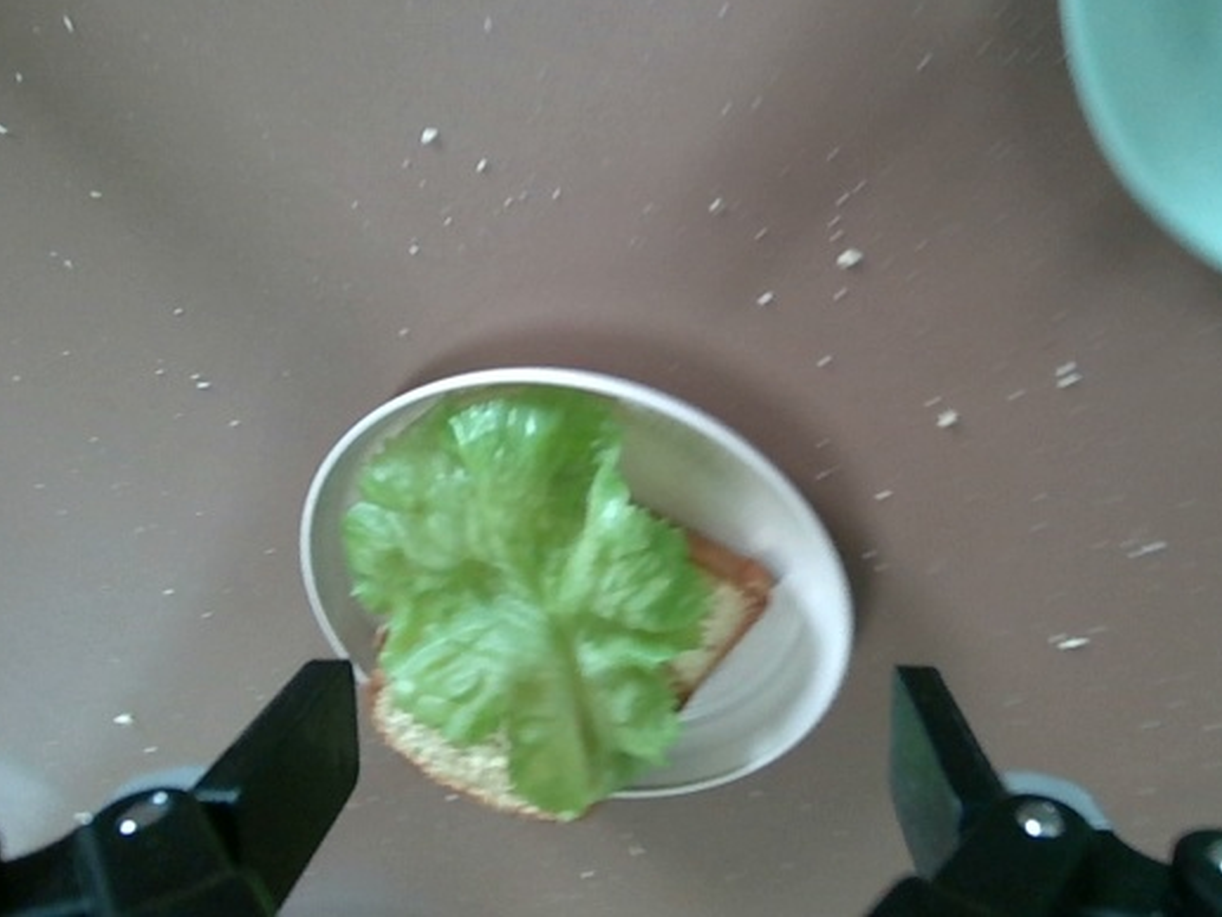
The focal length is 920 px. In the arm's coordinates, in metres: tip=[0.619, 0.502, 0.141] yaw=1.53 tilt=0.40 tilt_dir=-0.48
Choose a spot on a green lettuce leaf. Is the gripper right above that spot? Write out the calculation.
Green lettuce leaf: at (537, 599)
Where the gripper would land: (736, 334)
Offset right in the image: about -0.060 m
Offset up in the image: about -0.083 m
Image right, in the arm's axes = (cos(yaw), sin(yaw)) = (cos(1.53), sin(1.53)) = (0.041, 0.999)
Image up, in the arm's axes = (-sin(yaw), cos(yaw)) = (-0.999, 0.041)
Move = offset right * image right + offset up * image up = -0.060 * (0.041, 0.999) + (-0.083) * (-0.999, 0.041) = (0.080, -0.063) m
Goal = tip + move = (0.619, 0.502) + (0.080, -0.063) = (0.699, 0.439) m
Distance to move = sqrt(0.080^2 + (-0.063)^2) = 0.102 m
Lined up (within 0.02 m)? 0.102 >= 0.02, so no
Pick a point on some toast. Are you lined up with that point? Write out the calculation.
Toast: at (476, 769)
Where the gripper would land: (736, 334)
Offset right in the image: about -0.090 m
Offset up in the image: about -0.167 m
Image right, in the arm's axes = (cos(yaw), sin(yaw)) = (cos(1.53), sin(1.53)) = (0.041, 0.999)
Image up, in the arm's axes = (-sin(yaw), cos(yaw)) = (-0.999, 0.041)
Move = offset right * image right + offset up * image up = -0.090 * (0.041, 0.999) + (-0.167) * (-0.999, 0.041) = (0.163, -0.097) m
Goal = tip + move = (0.619, 0.502) + (0.163, -0.097) = (0.782, 0.405) m
Distance to move = sqrt(0.163^2 + (-0.097)^2) = 0.190 m
Lined up (within 0.02 m)? 0.190 >= 0.02, so no
